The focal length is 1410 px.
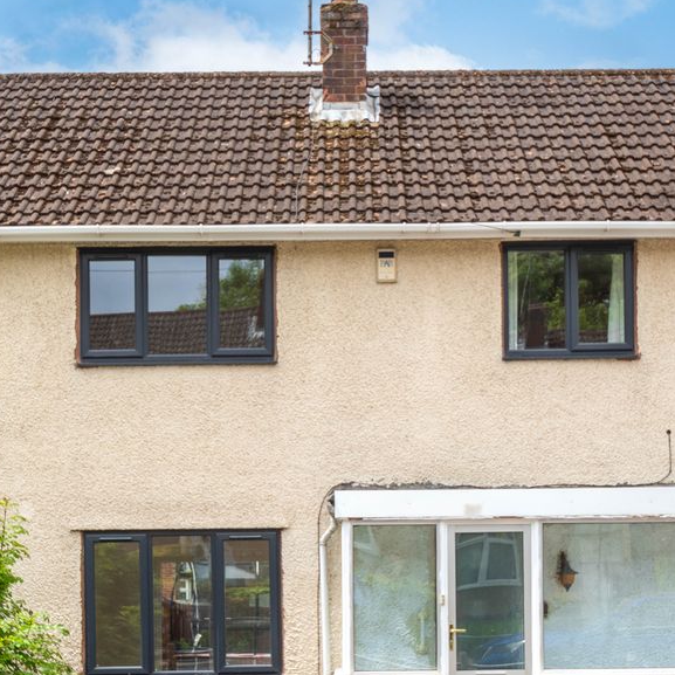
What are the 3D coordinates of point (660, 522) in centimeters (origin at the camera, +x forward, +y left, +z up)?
(1342, -308, -176)

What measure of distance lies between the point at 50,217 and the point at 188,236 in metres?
1.36

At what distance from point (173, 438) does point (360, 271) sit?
2.45m

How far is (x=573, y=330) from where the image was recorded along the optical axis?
542 inches

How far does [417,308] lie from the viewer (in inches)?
545

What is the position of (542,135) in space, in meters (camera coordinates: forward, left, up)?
(15.25, -2.22, 2.19)

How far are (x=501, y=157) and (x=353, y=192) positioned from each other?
5.84 feet

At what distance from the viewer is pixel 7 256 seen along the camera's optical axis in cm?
1395

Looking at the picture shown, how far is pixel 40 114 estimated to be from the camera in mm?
15943

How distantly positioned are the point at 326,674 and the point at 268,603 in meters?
0.89

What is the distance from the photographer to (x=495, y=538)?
13.4 metres

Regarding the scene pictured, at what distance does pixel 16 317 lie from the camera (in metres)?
13.9

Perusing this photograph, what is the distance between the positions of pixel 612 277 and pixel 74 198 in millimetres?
5381

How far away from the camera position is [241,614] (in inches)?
540

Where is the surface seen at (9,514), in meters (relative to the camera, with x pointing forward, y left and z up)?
(13.79, 3.19, -1.72)

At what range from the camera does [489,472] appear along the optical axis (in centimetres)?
1373

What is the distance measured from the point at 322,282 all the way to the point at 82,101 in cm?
420

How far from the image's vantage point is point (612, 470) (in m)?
13.7
